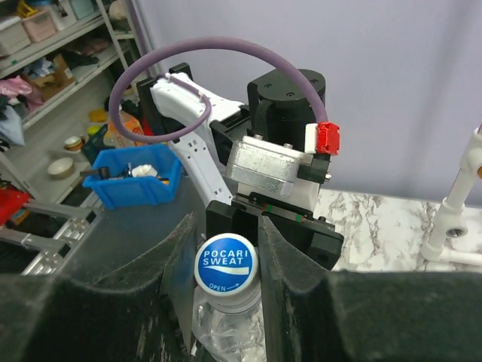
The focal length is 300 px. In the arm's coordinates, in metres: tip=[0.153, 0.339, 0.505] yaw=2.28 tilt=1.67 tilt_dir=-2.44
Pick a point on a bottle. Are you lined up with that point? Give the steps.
Bottle: at (228, 326)
Spot straight below the gripper: below the picture
Offset right in the picture ≈ -0.006 m
Offset up in the picture ≈ -0.037 m (measured parallel to the ground, though from here the point appears above the landing spot)
Picture right, in the arm's axes = (cos(yaw), sin(yaw)) = (cos(2.28), sin(2.28)) = (-0.651, 0.759)
Picture up, in the arm's axes = (-sin(yaw), cos(yaw)) = (-0.759, -0.651)
Move = offset right * picture right + offset up * picture up = -0.006 * (-0.651, 0.759) + (-0.037) * (-0.759, -0.651) = (0.032, 0.020) m
New position = tip + move = (0.153, 0.339) + (0.032, 0.020) = (0.185, 0.359) m
Distance to move = sqrt(0.032^2 + 0.020^2) = 0.038 m
Lined up (within 0.02 m)? 0.038 >= 0.02, so no
